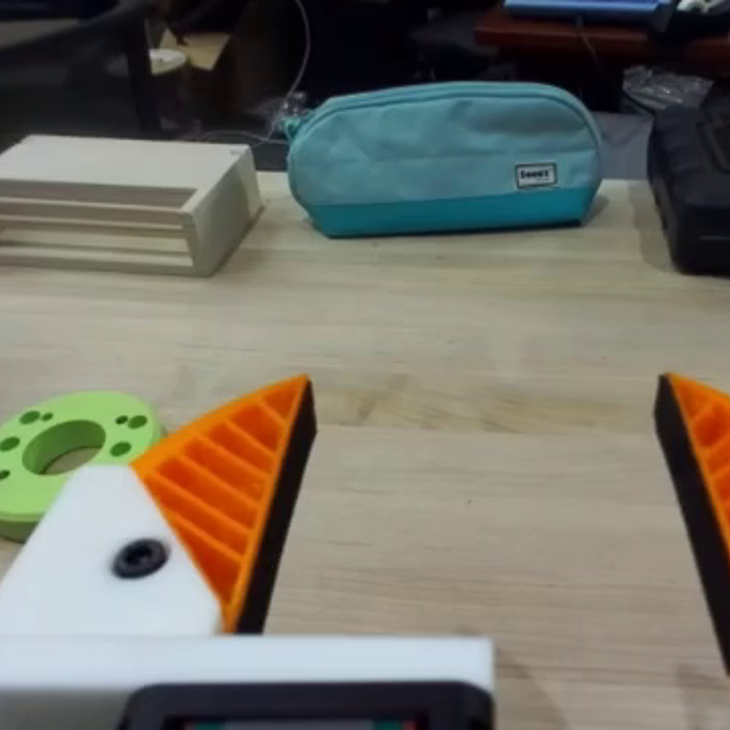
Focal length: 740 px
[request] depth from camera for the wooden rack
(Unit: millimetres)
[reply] 532
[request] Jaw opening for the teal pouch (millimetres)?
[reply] 106
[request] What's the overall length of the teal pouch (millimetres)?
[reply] 237
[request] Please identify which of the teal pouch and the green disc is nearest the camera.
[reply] green disc
